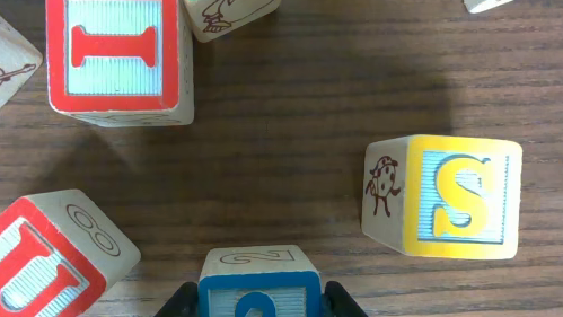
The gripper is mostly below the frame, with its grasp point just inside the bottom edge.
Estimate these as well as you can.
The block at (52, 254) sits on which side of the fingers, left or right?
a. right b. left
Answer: b
